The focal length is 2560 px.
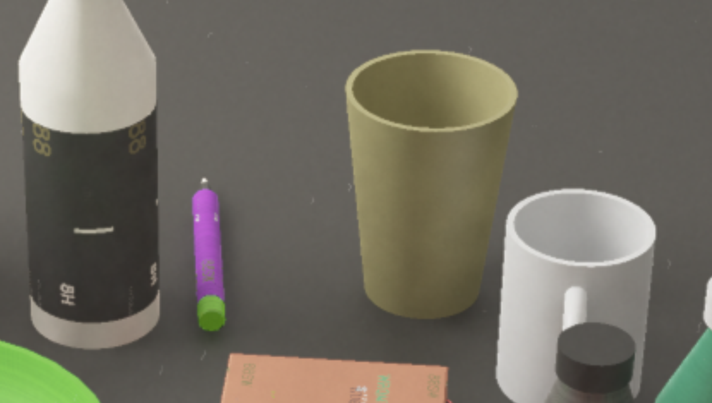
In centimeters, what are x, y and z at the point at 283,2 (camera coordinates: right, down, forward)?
(-4.4, -12.2, 156.8)

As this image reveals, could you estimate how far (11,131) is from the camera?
142.2 cm

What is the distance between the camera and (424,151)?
3.966 ft

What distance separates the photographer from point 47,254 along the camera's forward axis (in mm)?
1219

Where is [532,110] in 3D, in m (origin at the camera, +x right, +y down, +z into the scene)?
(0.100, -0.051, 1.457)

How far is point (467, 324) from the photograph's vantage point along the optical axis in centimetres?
126.6

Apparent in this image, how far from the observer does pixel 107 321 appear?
1.232 m

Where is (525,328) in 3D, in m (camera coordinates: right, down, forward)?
(0.078, 0.059, 1.186)

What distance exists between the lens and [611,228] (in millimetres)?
1217

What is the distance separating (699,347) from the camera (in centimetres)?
96.5

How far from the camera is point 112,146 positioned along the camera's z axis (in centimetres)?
118.4

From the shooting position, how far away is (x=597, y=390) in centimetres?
98.7
